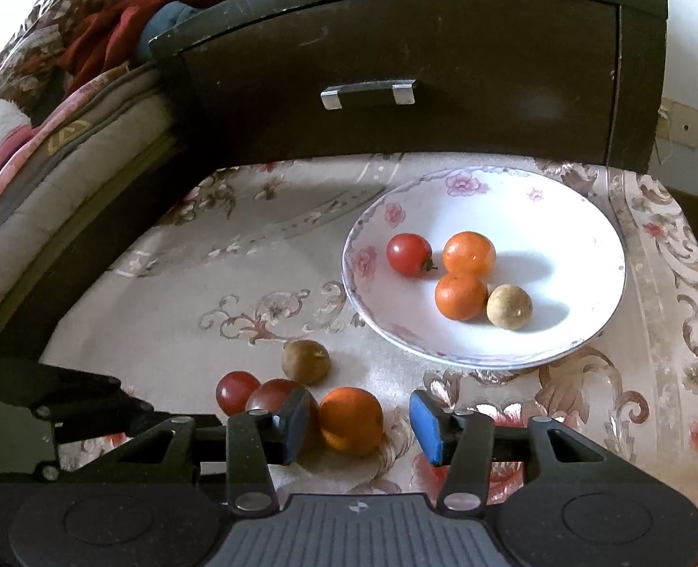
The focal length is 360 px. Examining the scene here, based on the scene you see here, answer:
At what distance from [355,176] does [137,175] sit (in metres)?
0.299

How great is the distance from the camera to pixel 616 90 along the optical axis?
0.679ft

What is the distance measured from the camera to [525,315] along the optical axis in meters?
0.177

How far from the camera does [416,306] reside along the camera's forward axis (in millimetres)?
219

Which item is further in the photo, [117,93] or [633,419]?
[117,93]

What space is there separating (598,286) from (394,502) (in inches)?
7.54

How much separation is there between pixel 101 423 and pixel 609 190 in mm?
414

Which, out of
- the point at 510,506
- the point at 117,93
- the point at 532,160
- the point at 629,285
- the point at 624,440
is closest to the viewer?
the point at 510,506

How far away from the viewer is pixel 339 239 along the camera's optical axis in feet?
0.985

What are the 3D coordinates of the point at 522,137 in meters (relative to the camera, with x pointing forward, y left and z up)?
(0.283, -0.159, 0.139)

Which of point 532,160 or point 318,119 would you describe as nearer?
point 532,160

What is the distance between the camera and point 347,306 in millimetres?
250

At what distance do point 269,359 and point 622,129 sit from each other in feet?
1.167

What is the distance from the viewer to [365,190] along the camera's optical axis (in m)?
0.339

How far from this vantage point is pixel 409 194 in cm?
27.3

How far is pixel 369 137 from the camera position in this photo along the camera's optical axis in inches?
13.69

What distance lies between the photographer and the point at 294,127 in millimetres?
369

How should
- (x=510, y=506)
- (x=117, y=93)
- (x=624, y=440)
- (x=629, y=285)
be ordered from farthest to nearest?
(x=117, y=93), (x=629, y=285), (x=624, y=440), (x=510, y=506)

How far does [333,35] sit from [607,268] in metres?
0.300

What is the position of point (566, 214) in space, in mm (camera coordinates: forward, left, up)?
(222, -158, 53)

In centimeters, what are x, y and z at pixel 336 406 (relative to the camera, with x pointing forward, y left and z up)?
(16.2, 0.6, -5.8)

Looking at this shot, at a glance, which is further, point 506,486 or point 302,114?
point 302,114

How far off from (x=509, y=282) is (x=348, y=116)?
234 millimetres
